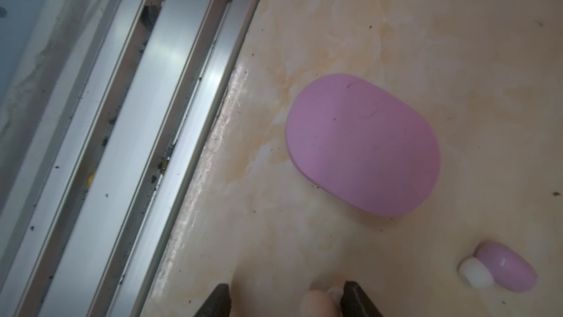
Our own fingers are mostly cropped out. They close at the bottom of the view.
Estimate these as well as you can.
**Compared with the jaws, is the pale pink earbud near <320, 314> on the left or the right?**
right

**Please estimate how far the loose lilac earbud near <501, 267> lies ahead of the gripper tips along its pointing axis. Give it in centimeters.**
0.6 cm

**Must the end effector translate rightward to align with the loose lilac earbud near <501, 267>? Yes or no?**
yes

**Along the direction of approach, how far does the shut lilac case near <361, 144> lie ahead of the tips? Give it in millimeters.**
15 mm

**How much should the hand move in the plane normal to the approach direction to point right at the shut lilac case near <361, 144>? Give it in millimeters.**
right 27 mm, up 58 mm

